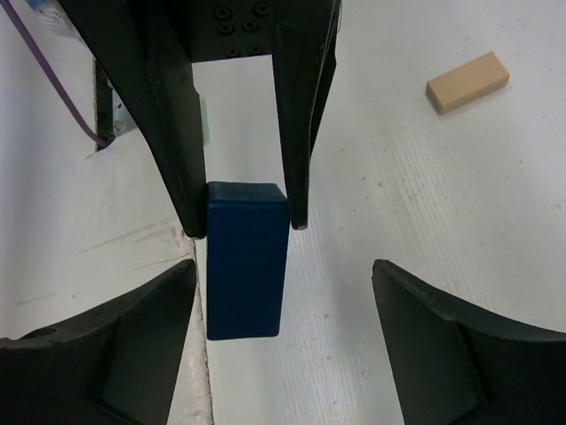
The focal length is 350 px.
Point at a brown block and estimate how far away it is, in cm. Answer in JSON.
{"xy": [482, 75], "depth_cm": 30.0}
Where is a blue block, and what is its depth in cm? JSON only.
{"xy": [248, 212], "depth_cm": 13.0}
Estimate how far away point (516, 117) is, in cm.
29.3
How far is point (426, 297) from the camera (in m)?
0.098
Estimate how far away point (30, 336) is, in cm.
7.2
